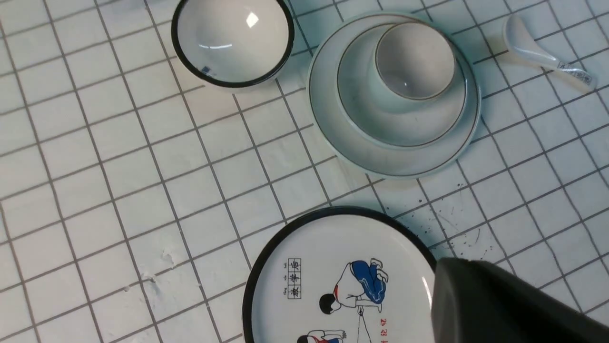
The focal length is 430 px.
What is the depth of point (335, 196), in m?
0.430
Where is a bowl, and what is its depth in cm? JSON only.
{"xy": [231, 34], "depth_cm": 43.2}
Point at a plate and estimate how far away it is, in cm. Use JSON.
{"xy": [339, 287], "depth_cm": 40.6}
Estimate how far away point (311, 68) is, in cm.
43.7
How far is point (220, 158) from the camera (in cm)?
42.8
